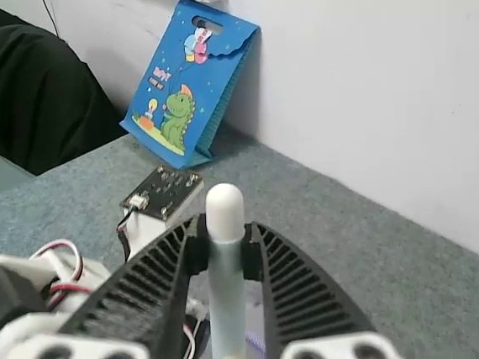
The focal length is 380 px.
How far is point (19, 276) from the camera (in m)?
0.18
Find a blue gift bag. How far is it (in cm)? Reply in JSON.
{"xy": [191, 81], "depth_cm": 67.7}
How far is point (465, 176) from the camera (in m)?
0.48
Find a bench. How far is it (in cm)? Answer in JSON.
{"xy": [413, 293], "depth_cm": 45.7}
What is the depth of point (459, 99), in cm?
44.8
